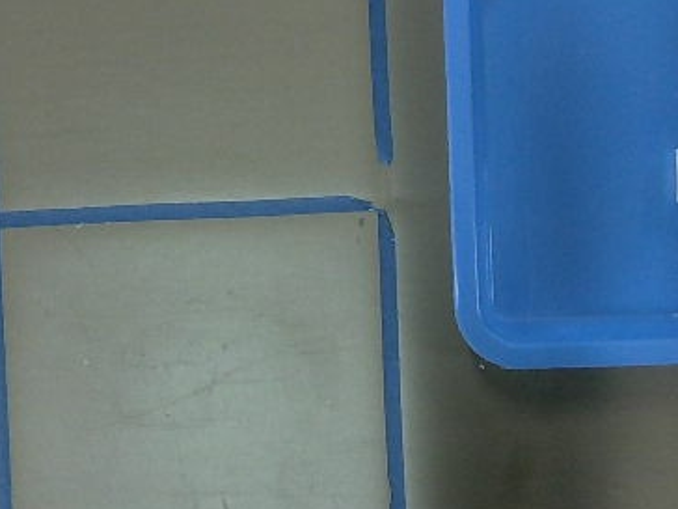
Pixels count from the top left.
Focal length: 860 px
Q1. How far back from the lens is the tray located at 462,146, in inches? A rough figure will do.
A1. 19 in

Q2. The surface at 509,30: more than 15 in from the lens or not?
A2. yes

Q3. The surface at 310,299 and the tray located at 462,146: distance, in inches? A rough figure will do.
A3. 5 in

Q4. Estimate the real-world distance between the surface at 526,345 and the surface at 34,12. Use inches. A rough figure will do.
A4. 14 in

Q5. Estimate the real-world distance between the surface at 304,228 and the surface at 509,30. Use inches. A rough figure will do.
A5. 7 in

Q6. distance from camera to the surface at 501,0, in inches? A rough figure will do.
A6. 20 in

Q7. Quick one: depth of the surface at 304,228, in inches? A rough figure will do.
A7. 21 in

